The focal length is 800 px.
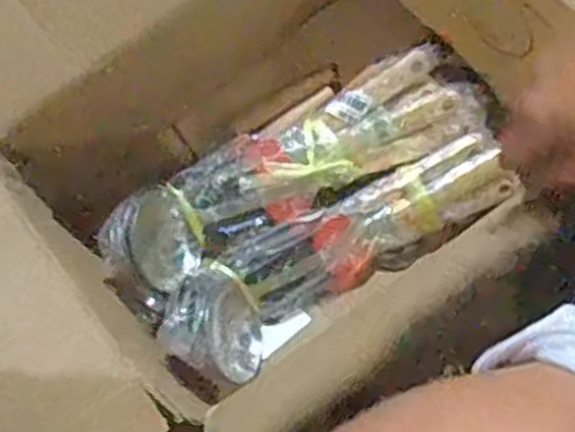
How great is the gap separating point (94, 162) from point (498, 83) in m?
0.384

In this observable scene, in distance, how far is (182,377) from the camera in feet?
2.166

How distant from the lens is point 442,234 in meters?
0.712

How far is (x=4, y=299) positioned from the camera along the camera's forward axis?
56.7cm

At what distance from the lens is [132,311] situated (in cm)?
67.7

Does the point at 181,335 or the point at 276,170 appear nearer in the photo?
the point at 181,335

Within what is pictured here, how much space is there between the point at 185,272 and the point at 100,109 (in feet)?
0.609

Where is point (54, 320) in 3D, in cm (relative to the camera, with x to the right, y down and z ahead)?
(-16.4, 7.4, 57.0)

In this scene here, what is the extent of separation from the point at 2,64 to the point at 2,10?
0.040 meters

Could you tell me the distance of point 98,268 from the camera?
670 mm

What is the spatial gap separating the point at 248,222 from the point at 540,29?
30.5cm

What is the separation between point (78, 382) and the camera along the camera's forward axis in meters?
0.558

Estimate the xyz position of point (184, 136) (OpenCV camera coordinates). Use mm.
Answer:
(-100, -77, 789)

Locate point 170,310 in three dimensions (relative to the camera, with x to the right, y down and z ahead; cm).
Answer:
(-9.7, 7.8, 66.4)

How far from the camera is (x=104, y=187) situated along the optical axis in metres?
0.774

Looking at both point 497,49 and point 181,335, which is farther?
point 497,49

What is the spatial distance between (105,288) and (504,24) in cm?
40.8

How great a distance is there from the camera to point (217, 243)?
73.0 cm

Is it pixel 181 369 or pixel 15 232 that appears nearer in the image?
pixel 15 232

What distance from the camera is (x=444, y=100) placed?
697 mm

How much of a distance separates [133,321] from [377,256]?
21.8 centimetres
